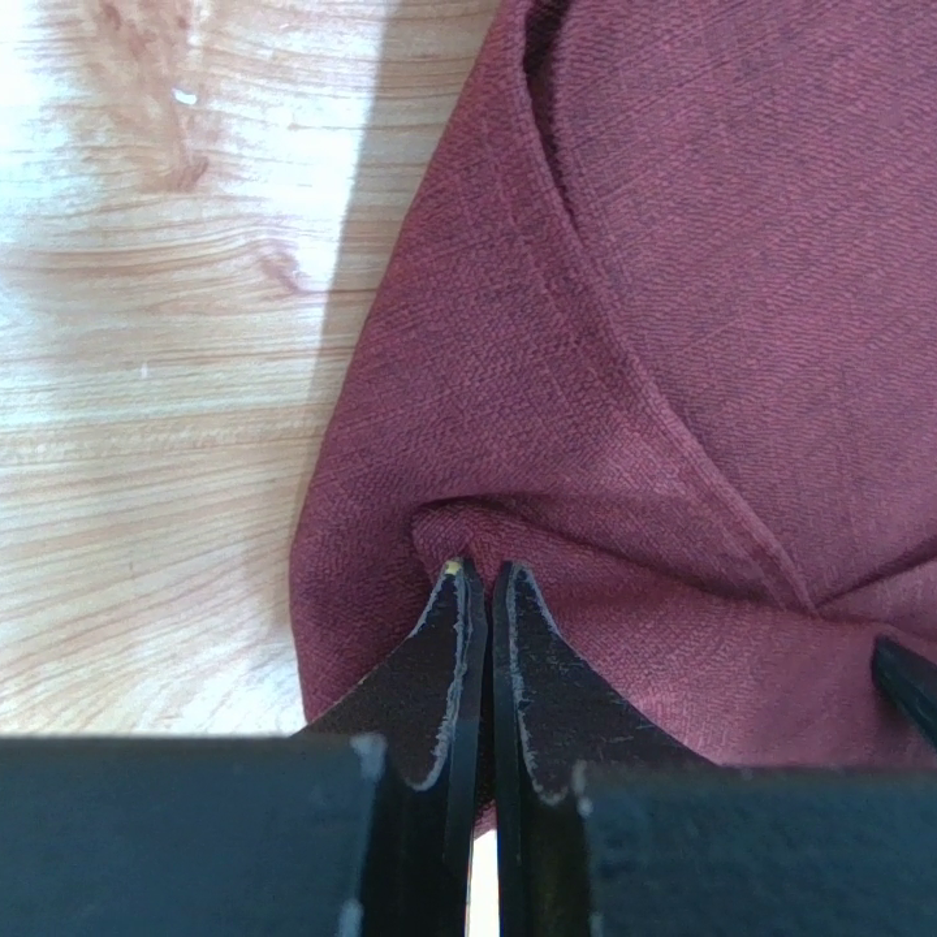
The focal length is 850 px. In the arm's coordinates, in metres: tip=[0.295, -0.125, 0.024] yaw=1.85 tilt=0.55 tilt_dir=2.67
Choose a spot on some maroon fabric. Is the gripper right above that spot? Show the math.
Maroon fabric: pixel (827, 362)
Where the gripper would land: (456, 536)
Error right in the picture ≈ 0.084 m
Error up in the picture ≈ 0.025 m
Picture right, in the arm's axes = (cos(yaw), sin(yaw)) = (cos(1.85), sin(1.85)) = (-0.276, 0.961)
Picture up, in the arm's axes = (-sin(yaw), cos(yaw)) = (-0.961, -0.276)
Move = error right × picture right + error up × picture up = 0.084 × (-0.276, 0.961) + 0.025 × (-0.961, -0.276) = (-0.047, 0.074) m
Goal = tip + move = (0.295, -0.125) + (-0.047, 0.074) = (0.248, -0.051) m
Distance to move = √((-0.047)² + 0.074²) = 0.088 m
Lined up (within 0.02 m)? 0.088 ≥ 0.02, so no
